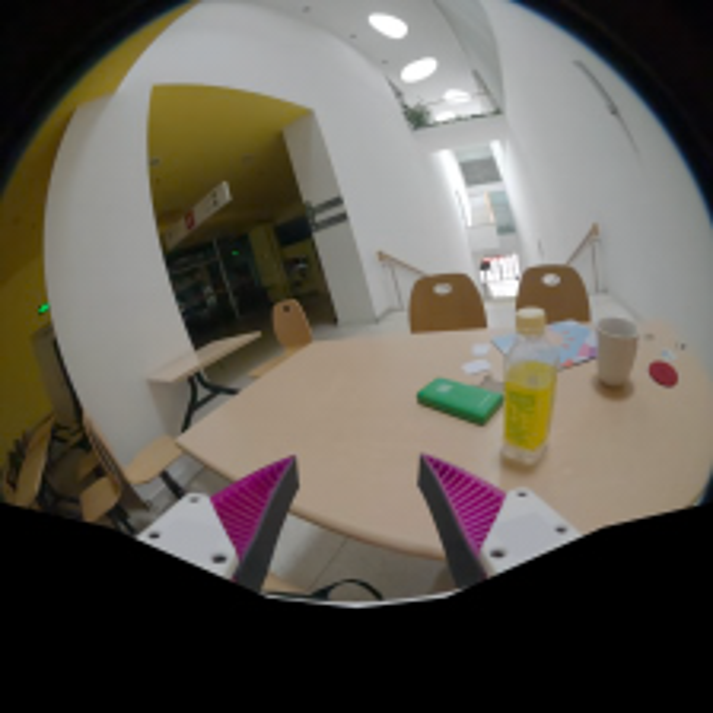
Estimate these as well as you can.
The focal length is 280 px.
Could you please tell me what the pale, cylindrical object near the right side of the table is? A white cup or mug
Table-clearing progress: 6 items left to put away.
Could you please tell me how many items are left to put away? There are 6 items left to put away.
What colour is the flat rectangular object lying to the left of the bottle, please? Green
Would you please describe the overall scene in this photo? The photo shows an indoor seating area with a light wooden table, wooden chairs and tall white walls. A few everyday items rest on the tabletop, and a dim area with a yellow ceiling is visible to the left. Two gripper fingers reach in from the bottom of the view.
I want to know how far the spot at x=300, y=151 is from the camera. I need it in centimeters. 303
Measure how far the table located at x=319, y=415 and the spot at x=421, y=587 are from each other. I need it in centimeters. 74
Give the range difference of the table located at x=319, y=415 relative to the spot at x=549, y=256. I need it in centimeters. -433
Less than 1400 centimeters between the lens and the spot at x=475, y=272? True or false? True
